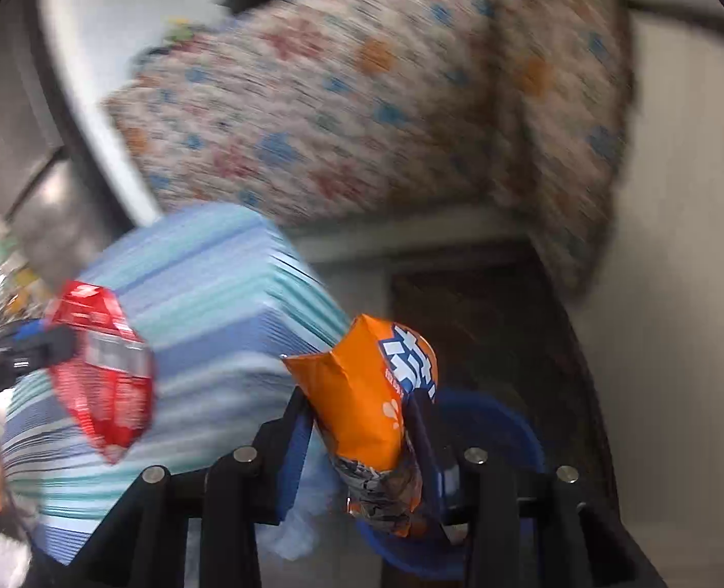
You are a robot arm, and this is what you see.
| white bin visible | false |
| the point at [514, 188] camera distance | 23 in |
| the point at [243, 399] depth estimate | 9 in |
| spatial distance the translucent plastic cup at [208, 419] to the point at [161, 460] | not in view |
